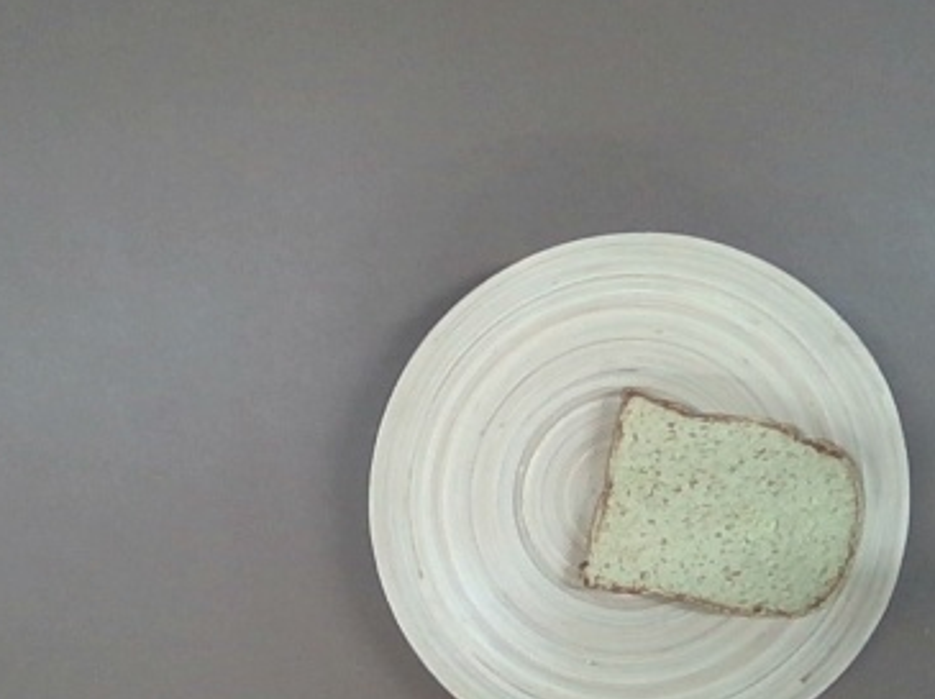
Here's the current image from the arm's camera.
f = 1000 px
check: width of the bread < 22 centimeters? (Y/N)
Y
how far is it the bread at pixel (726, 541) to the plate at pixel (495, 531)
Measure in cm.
approx. 13 centimeters
